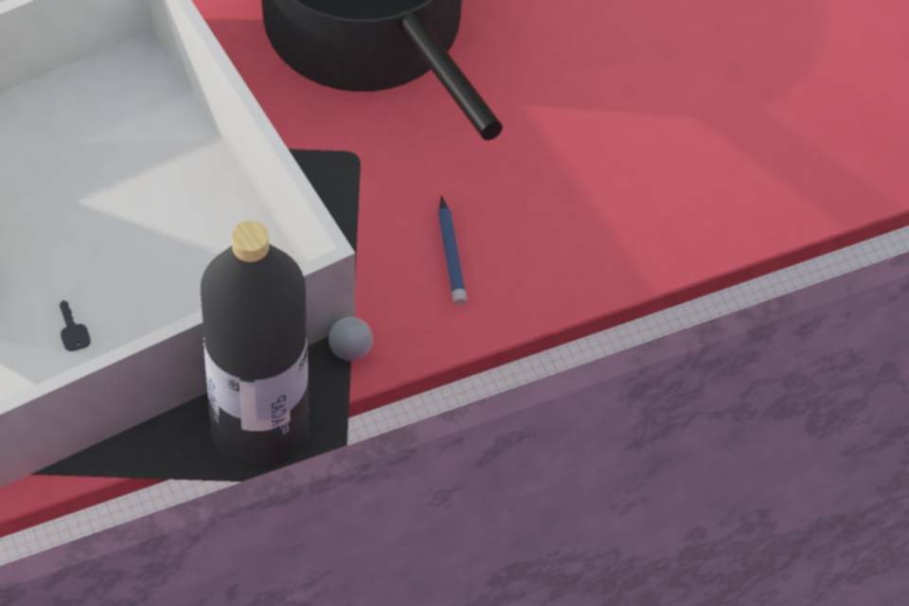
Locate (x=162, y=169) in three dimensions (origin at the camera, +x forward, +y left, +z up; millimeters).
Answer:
(2972, 275, 125)

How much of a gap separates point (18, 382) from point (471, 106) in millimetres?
479

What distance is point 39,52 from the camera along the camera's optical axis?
117.91 inches

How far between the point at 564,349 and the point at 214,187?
1.034 meters

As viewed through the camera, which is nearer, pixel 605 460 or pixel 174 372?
pixel 605 460

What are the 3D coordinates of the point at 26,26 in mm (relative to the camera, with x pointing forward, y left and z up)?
(2953, 401, 259)

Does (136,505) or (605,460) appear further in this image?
(136,505)

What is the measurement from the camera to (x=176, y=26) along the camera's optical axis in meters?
2.973

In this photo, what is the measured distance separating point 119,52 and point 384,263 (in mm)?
350

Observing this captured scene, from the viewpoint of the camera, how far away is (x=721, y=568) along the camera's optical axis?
2851 mm

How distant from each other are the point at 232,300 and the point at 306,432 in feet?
0.822

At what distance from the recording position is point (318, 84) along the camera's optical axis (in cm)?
303.3

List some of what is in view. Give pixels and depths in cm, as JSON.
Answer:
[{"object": "marker", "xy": [452, 254], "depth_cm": 291.8}, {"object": "key", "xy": [73, 330], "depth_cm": 287.0}]

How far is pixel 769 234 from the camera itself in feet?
9.695

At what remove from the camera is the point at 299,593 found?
255.0cm

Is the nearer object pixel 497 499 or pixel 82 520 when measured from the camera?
pixel 497 499

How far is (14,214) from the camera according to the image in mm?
2940

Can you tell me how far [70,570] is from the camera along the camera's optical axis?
2365mm
